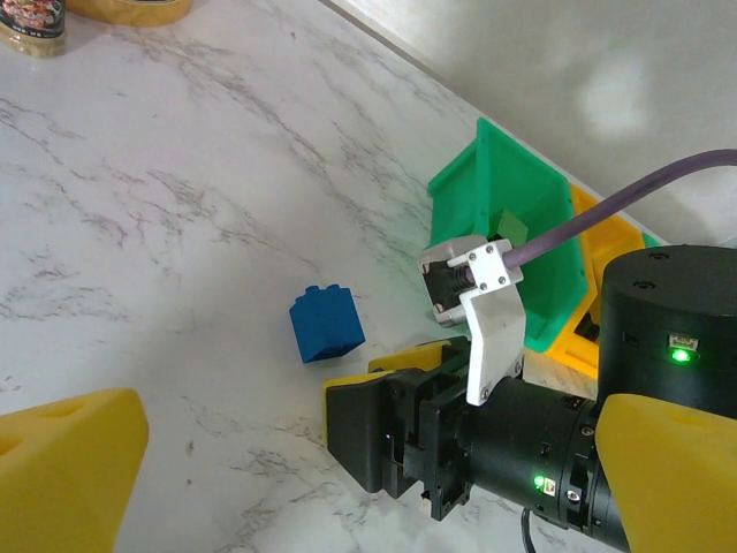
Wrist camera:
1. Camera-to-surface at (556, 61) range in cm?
56.0 cm.
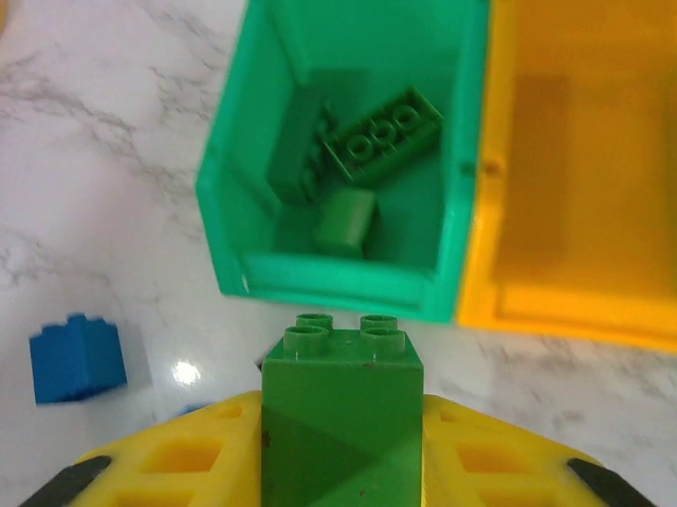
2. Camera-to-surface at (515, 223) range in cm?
23.2 cm.
